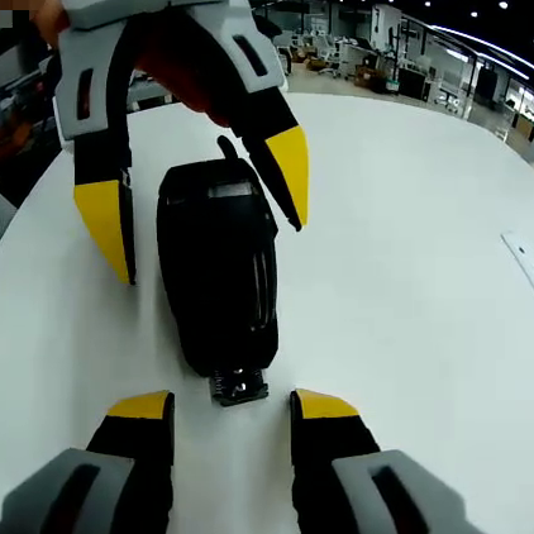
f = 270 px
the case breadth (cm) ... 4.4
distance from camera to the case (cm) ... 9.5
